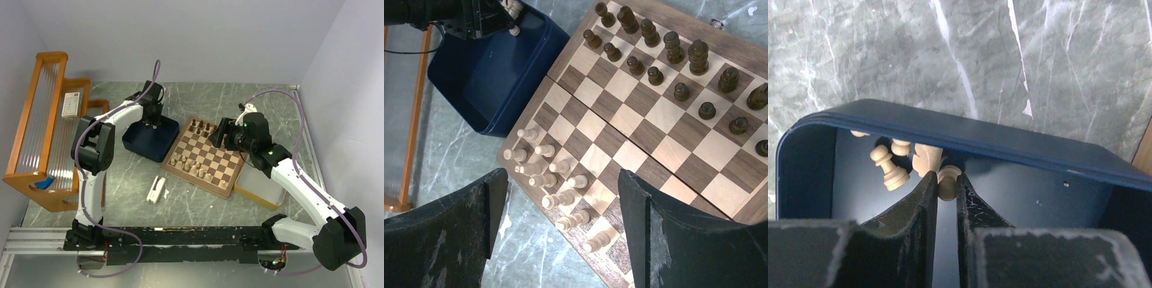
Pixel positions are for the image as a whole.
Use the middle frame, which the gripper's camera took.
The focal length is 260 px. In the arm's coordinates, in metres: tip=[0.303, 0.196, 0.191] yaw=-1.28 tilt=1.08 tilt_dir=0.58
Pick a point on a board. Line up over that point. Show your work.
Board: at (697, 145)
Spot straight below the gripper: (634, 176)
Error right in the image ~ 0.065 m
Error up in the image ~ 0.031 m
Image right, in the arm's axes = (cos(yaw), sin(yaw)) = (cos(-1.28), sin(-1.28)) = (0.287, -0.958)
Image up, in the arm's axes = (-sin(yaw), cos(yaw)) = (0.958, 0.287)
Move = error right * image right + error up * image up = 0.065 * (0.287, -0.958) + 0.031 * (0.958, 0.287) = (0.048, -0.053) m
Target = tip + move = (0.303, 0.196) + (0.048, -0.053) = (0.351, 0.143) m
Length of the move = sqrt(0.048**2 + (-0.053)**2) = 0.072 m
Lined up to begin with (within 0.02 m)? 0.072 >= 0.02, so no
